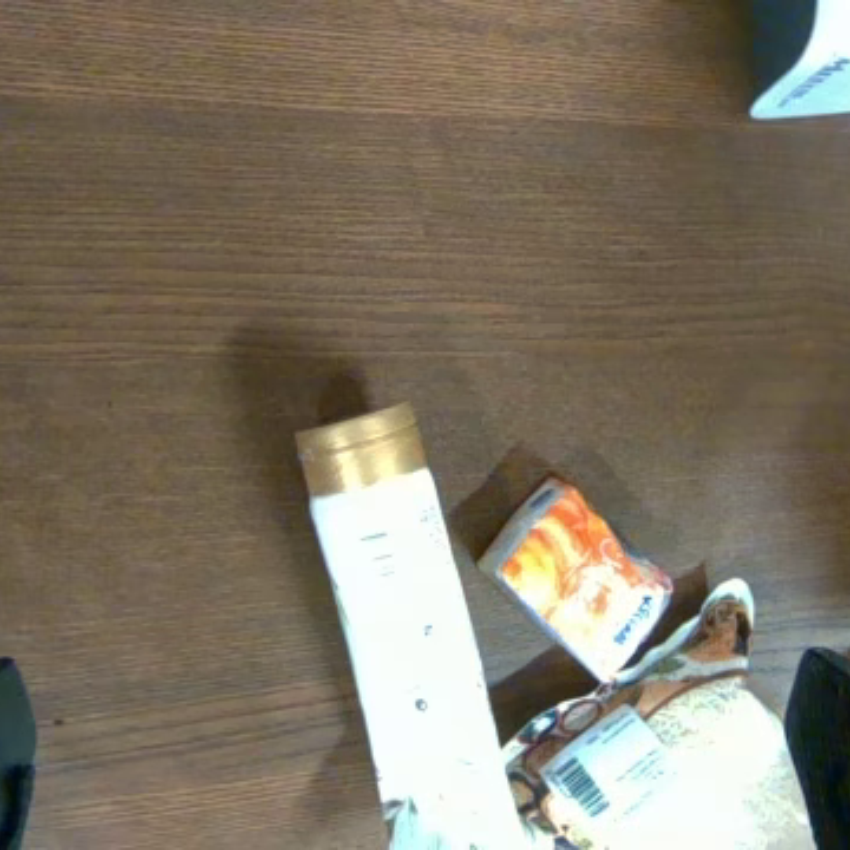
A point further along the ray from the gold cap at x=362, y=449 past the small orange packet at x=579, y=574 lies on which side of the small orange packet at x=579, y=574, left or right? Return JSON. Answer: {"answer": "right"}
Which way should the gripper drift, right or left, to bump into the small orange packet at x=579, y=574? Return JSON. Answer: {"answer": "right"}
